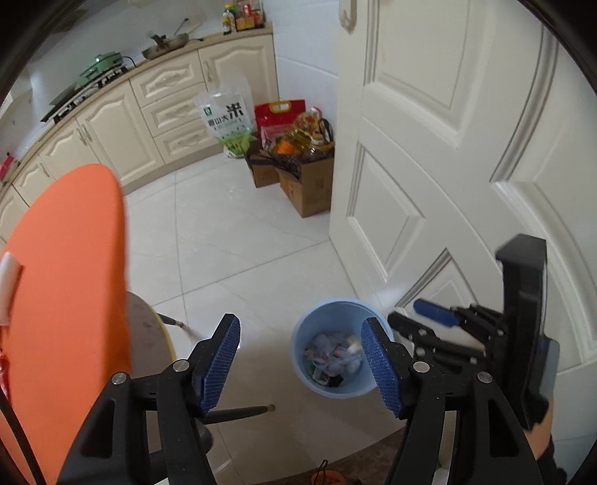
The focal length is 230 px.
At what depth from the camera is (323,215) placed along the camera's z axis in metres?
1.12

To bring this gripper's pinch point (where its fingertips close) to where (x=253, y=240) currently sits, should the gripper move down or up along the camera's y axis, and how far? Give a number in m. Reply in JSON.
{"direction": "up", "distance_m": 0.097}

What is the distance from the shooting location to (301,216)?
44.18 inches

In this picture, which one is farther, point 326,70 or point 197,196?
point 197,196

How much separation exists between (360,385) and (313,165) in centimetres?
81.2

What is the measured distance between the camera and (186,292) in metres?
0.93

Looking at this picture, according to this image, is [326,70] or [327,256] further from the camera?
[327,256]

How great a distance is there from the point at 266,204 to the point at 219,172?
44.9 cm

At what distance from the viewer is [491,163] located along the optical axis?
20.2 centimetres

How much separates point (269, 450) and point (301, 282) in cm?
66.6

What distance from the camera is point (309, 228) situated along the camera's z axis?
1086mm

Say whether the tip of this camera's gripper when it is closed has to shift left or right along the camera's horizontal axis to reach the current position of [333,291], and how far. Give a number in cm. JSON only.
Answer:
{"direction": "right", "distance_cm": 12.2}

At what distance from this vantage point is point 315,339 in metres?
0.79

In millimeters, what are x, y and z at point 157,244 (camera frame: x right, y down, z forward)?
(-762, -51, 1077)

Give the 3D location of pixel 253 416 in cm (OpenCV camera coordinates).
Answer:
(-17.0, 56.4, 67.3)

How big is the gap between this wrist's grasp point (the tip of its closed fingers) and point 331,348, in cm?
72.6

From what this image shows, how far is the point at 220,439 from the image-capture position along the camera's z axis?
0.62 m

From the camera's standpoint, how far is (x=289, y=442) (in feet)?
2.04

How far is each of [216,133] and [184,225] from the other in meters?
0.59

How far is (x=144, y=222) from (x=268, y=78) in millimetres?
1119

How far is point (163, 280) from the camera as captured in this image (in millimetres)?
964

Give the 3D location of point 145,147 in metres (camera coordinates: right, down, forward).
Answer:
(-1.001, -0.681, 1.157)

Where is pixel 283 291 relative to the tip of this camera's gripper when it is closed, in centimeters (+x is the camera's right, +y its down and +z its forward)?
(-7.3, 11.2, 79.5)

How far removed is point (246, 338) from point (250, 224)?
1.767 feet
